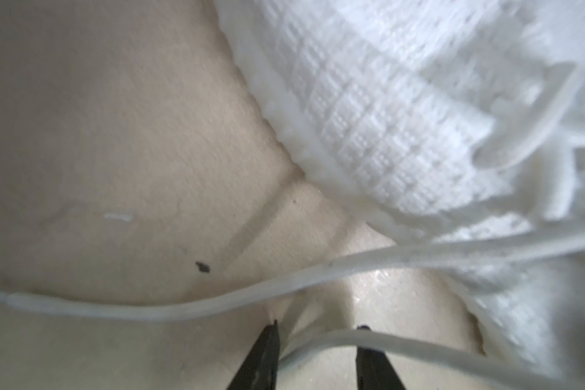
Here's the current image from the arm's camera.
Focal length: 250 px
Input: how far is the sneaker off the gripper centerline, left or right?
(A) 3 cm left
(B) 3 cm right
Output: (B) 3 cm right
